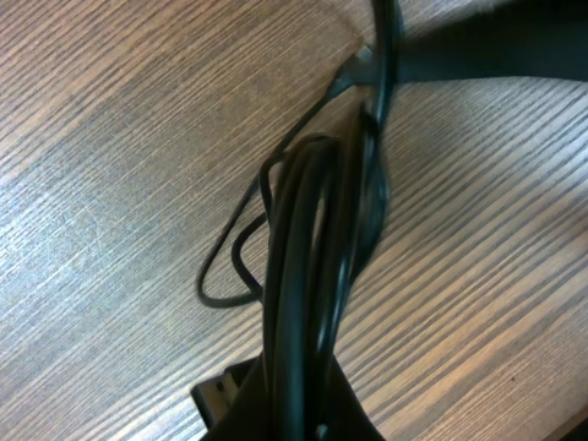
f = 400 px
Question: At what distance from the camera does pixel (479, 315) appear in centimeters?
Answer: 24.2 centimeters

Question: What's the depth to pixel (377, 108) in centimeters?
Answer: 20.5 centimeters

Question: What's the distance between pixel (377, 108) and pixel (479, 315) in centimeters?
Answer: 14.2 centimeters

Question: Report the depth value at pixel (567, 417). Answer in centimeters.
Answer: 27.2 centimeters

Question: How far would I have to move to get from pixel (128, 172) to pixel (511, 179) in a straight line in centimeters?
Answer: 20.8 centimeters

